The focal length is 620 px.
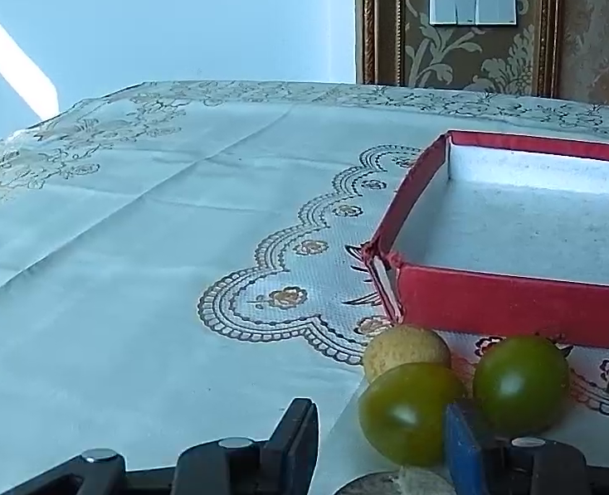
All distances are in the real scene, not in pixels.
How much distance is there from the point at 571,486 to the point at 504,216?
0.29 m

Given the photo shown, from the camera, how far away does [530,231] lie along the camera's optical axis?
336 millimetres

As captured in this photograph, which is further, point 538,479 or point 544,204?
point 544,204

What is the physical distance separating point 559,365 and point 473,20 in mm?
913

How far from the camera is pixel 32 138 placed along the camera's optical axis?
59.5 cm

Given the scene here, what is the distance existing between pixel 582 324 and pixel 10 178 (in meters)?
0.44

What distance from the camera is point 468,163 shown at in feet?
1.32

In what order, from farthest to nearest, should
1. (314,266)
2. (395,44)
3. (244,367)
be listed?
(395,44) → (314,266) → (244,367)

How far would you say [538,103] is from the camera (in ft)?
2.06

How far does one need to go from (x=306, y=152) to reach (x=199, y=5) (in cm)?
53.1

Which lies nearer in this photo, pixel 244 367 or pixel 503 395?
pixel 503 395

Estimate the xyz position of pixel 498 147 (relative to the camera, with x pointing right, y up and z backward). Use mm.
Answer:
(126, 67, -391)

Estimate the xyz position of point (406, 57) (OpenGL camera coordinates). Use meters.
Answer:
(0.160, 0.309, -0.967)

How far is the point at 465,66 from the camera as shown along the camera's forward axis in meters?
1.01

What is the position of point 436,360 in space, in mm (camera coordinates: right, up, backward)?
(45, -39, -208)

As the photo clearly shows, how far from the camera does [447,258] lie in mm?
311

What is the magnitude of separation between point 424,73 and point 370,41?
0.12 metres

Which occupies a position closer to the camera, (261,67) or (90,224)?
(90,224)

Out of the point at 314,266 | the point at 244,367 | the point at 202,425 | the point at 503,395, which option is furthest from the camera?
the point at 314,266

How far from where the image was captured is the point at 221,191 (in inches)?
16.39

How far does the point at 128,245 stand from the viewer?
347 millimetres

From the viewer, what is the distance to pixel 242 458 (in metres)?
0.11

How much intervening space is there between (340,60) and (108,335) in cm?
77.7
